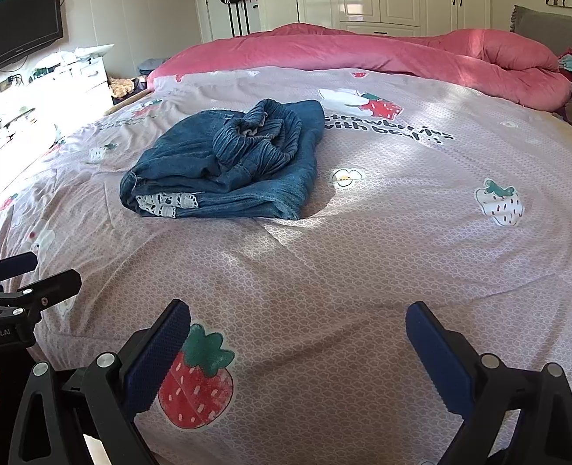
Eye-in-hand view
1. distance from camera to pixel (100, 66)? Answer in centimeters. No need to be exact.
About 119 centimeters
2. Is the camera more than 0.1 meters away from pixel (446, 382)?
No
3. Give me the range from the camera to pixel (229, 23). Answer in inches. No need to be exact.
About 102 inches
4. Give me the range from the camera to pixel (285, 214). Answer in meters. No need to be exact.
About 0.21 meters
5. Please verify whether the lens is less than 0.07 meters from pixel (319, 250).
No
